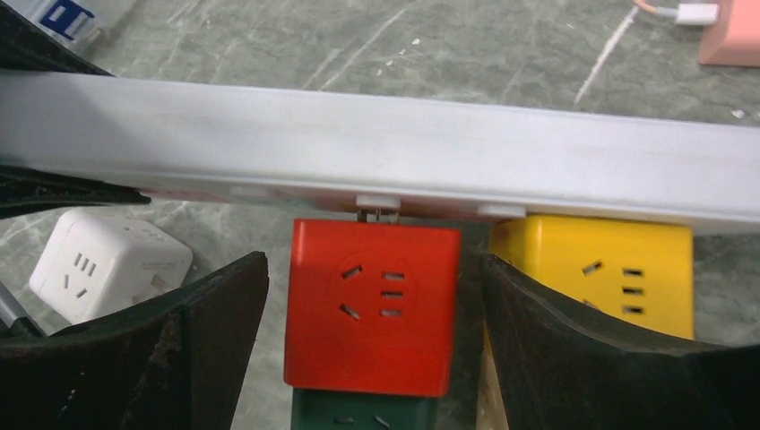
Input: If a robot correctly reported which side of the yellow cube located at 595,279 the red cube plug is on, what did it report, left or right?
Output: Left
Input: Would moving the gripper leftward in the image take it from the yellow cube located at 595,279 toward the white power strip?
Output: Yes
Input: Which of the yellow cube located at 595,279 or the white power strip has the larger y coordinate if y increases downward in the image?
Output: The yellow cube
